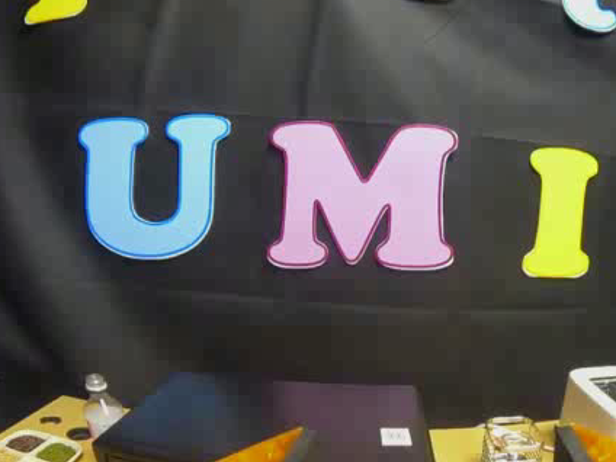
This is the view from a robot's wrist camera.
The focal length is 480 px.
What's the distance to point x=469, y=228 from the camera position? Answer: It's 88.8 centimeters away.
Give me the depth of the bottle @ x=100, y=406. Answer: Roughly 55.0 centimeters.
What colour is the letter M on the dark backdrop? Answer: Pinkish purple
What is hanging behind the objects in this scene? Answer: A dark cloth decorated with large colourful letters hangs behind the objects.
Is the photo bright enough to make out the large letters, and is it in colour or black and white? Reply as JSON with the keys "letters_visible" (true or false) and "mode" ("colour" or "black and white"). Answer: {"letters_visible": true, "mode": "colour"}
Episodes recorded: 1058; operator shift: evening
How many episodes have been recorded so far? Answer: So far, 1058 episodes have been recorded.
